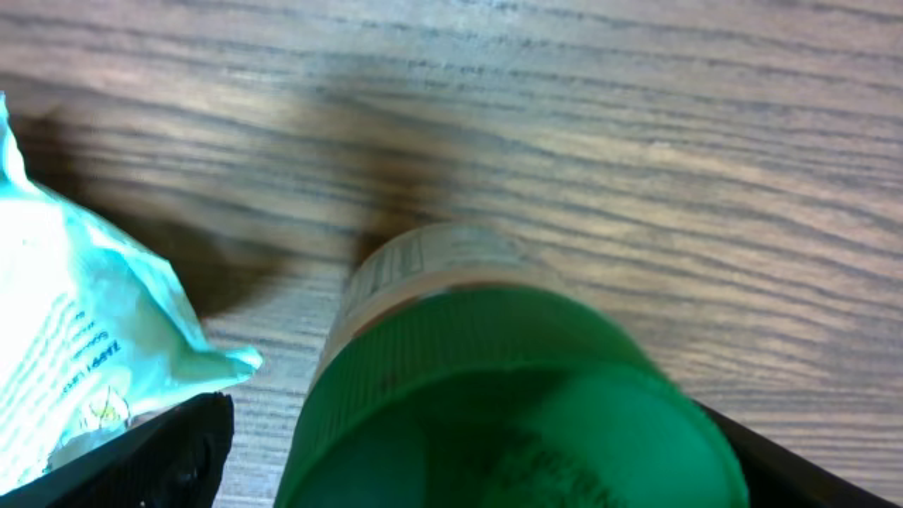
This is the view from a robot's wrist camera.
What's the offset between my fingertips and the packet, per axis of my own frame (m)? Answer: Left: 0.072 meters / up: 0.011 meters / forward: 0.006 meters
